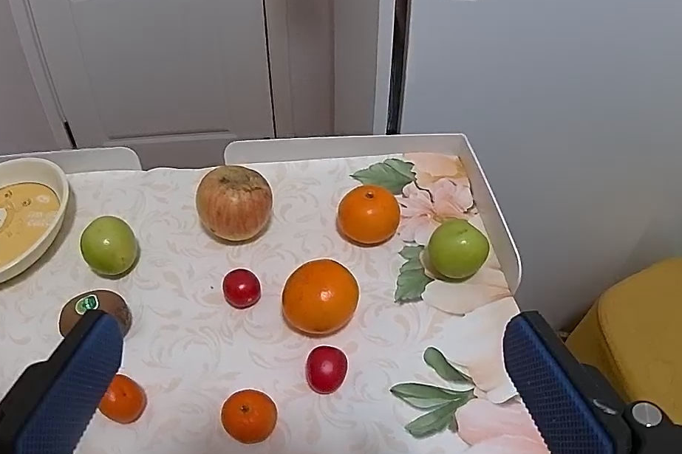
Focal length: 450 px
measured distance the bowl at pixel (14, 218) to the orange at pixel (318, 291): 35.9cm
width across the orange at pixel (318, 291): 5.5cm
